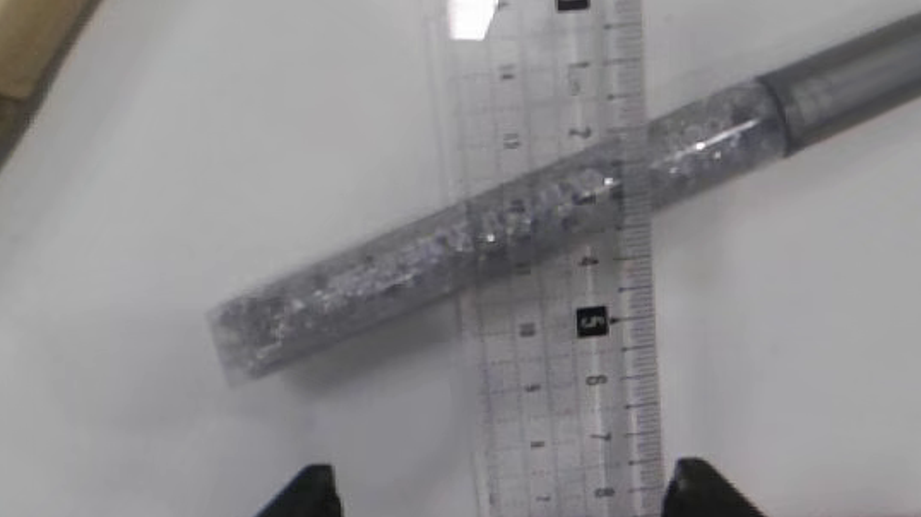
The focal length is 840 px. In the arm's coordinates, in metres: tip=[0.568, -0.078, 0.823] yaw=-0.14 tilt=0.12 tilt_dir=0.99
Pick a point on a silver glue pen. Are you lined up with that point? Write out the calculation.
Silver glue pen: at (401, 273)
Where the gripper would land: (491, 427)
Error right in the picture ≈ -0.014 m
Error up in the picture ≈ 0.026 m
Picture right, in the arm's axes = (cos(yaw), sin(yaw)) = (cos(-0.14), sin(-0.14)) = (0.990, -0.140)
Picture up, in the arm's axes = (-sin(yaw), cos(yaw)) = (0.140, 0.990)
Move = error right × picture right + error up × picture up = -0.014 × (0.990, -0.140) + 0.026 × (0.140, 0.990) = (-0.010, 0.028) m
Target = tip + move = (0.568, -0.078) + (-0.010, 0.028) = (0.558, -0.050) m
Length of the move = √((-0.010)² + 0.028²) = 0.030 m
Lined up (within 0.02 m)? 0.030 ≥ 0.02, so no
